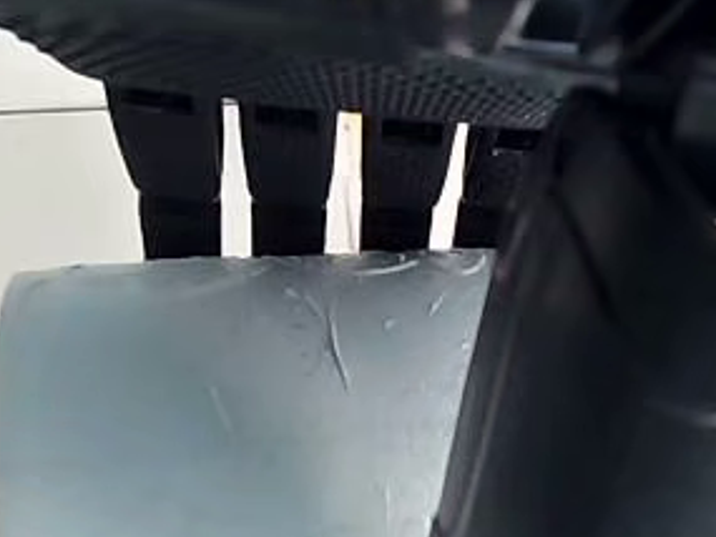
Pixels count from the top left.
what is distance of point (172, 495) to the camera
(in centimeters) ~9.0 cm
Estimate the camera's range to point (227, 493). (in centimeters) ~9.0 cm
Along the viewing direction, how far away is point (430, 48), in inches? ~2.8 in
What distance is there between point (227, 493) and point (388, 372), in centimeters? ~2.4 cm
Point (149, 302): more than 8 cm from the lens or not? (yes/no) yes
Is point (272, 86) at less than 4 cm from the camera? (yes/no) no
